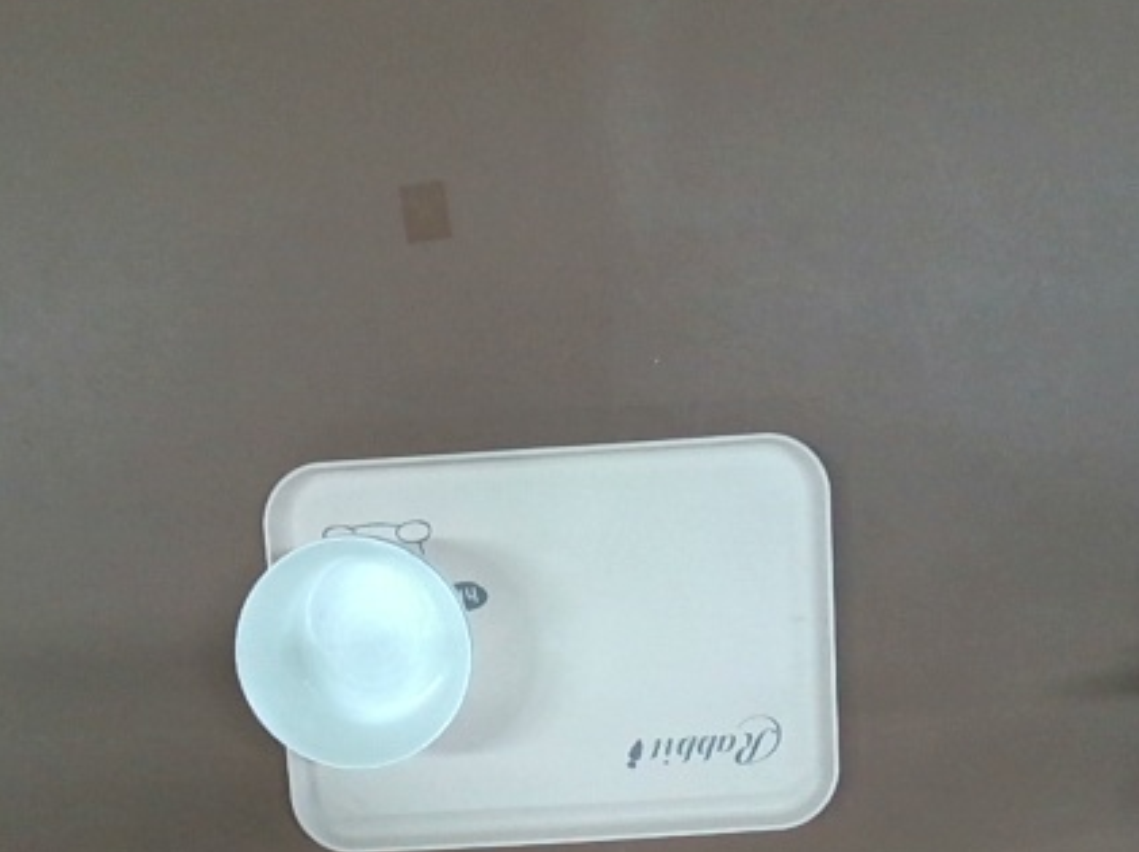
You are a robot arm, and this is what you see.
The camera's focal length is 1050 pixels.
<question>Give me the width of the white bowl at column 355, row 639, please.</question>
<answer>The physical width of the white bowl at column 355, row 639 comes out to 4.6 in.</answer>
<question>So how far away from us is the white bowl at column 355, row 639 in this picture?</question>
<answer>From the look of it, the white bowl at column 355, row 639 is 22.4 in from the camera.</answer>
